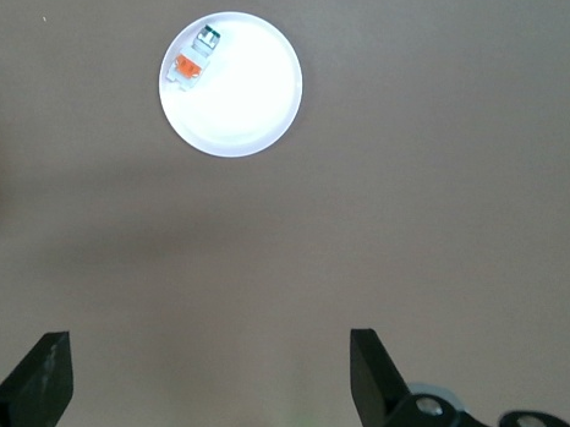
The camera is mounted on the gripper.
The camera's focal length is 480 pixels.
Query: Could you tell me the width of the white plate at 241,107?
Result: I'd put it at 183 mm.
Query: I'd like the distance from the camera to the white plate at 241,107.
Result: Looks like 626 mm.
